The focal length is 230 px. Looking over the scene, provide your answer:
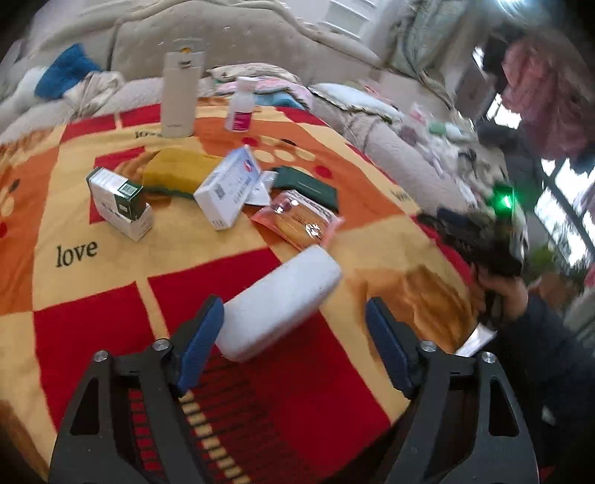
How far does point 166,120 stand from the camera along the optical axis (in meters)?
0.29

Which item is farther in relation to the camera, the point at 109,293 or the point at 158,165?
the point at 158,165

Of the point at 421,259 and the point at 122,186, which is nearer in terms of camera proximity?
the point at 122,186

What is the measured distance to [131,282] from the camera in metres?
0.16

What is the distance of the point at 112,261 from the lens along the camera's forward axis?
0.16 metres

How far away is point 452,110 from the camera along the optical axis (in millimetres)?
1268

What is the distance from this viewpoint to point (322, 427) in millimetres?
129

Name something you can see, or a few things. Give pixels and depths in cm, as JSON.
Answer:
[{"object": "pink snack wrapper", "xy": [297, 220], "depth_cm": 23.2}, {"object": "white foam block", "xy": [279, 302], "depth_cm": 13.1}, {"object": "white medicine box", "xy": [228, 185], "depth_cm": 22.3}, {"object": "green-and-white carton", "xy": [119, 203], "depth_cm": 15.4}, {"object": "yellow sponge", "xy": [178, 171], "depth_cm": 22.4}]

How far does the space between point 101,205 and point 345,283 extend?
10.44 inches

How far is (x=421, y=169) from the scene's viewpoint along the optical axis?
3.106ft

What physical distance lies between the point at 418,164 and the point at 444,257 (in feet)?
2.82

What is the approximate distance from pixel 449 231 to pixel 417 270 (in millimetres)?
70

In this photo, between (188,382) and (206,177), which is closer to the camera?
(188,382)

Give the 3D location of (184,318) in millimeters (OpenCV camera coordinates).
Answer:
(-85, 58, 157)

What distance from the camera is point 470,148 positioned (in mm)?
1060

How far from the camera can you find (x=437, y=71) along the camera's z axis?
1.26m

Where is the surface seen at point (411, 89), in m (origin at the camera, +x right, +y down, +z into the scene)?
(1.021, -1.341, 1.460)

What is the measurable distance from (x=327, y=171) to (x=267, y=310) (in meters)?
0.30
